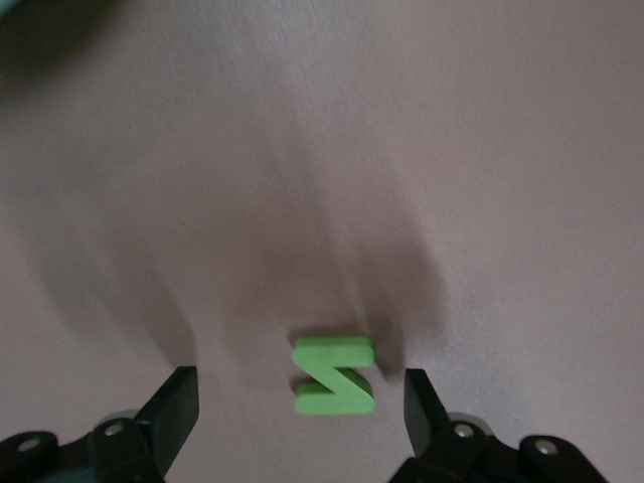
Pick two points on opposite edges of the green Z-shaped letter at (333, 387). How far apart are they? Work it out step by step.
Physical size ~ 3.1 cm
Edges: (333, 337), (333, 414)
Size in the image = 414 - 337 = 77 px
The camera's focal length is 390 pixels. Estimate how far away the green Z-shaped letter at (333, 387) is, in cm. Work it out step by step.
Depth = focal length * physical size / size in the image = 390 * 3.1 / 77 = 15.7 cm
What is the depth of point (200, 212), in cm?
14.9
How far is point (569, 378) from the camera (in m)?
0.159
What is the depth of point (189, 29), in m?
0.137
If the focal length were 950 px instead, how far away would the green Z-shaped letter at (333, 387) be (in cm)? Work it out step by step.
Depth = focal length * physical size / size in the image = 950 * 3.1 / 77 = 38.2 cm
